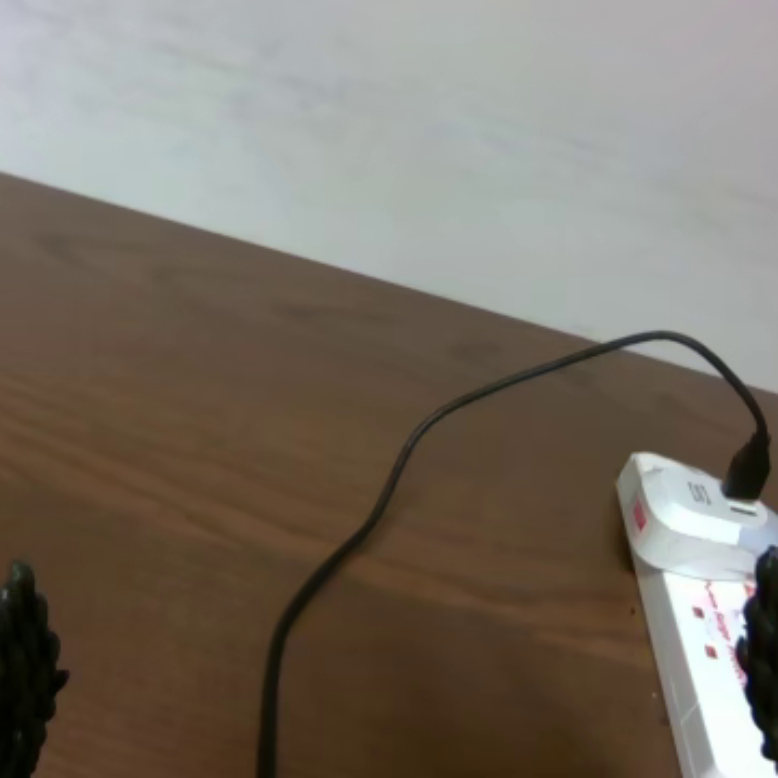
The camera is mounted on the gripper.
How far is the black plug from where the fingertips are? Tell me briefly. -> The black plug is 29.8 centimetres away.
